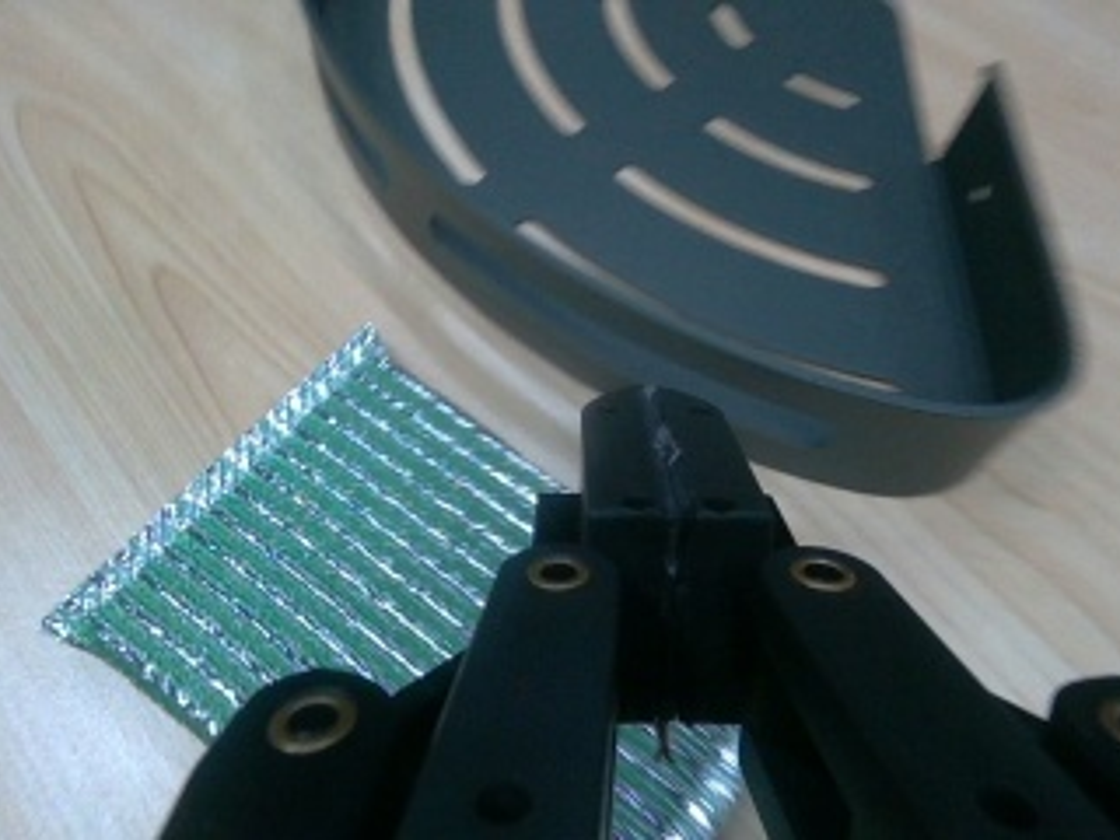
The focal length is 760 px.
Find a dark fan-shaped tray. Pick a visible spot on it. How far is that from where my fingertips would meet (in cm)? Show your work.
Where the fingertips would meet: pixel (629, 463), depth ≈ 11.2 cm
Dark fan-shaped tray: pixel (645, 166), depth ≈ 24.3 cm
Forward = object depth - fingertip depth = 24.3 - 11.2 = 13.1 cm
Right of the fingertips ≈ 1.6 cm
Down from the fingertips ≈ -8.7 cm
Distance = √(forward² + right² + down²) = √(13.1² + 1.6² + (-8.7)²) = 15.8 cm
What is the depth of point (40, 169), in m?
0.227
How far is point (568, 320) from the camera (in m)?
0.191
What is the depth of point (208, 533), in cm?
17.1
